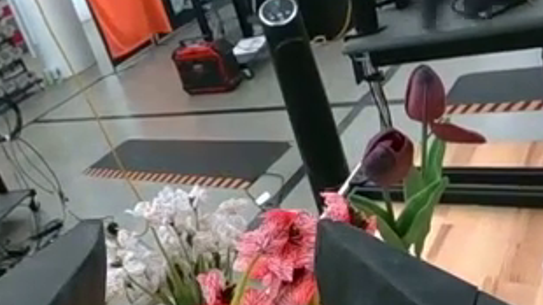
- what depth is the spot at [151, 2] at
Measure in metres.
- approx. 5.712 metres
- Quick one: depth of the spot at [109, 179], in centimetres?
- approx. 349.7 centimetres
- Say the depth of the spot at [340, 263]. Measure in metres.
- approx. 0.096 metres
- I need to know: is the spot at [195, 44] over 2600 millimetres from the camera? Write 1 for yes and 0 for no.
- 1
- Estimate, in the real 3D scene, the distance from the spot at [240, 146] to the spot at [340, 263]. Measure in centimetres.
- approx. 328.2 centimetres
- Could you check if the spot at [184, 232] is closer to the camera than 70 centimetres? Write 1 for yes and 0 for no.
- 1
